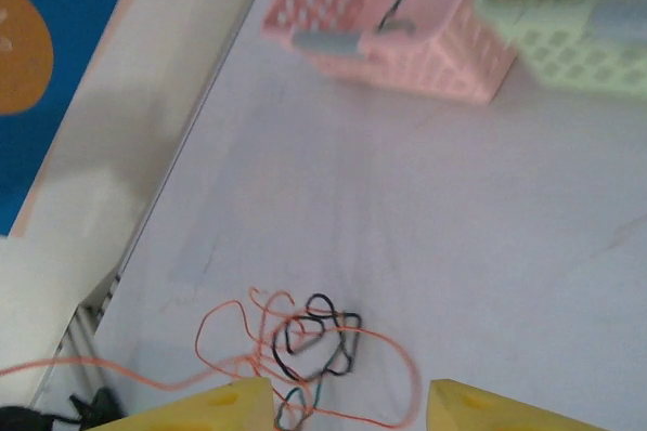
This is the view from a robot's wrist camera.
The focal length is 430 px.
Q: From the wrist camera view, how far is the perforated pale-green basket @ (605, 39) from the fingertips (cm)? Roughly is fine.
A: 18 centimeters
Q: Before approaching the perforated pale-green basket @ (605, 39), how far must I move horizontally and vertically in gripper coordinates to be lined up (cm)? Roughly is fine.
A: 11 centimeters to the right, 7 centimeters up
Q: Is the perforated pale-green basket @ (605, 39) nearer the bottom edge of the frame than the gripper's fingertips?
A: no
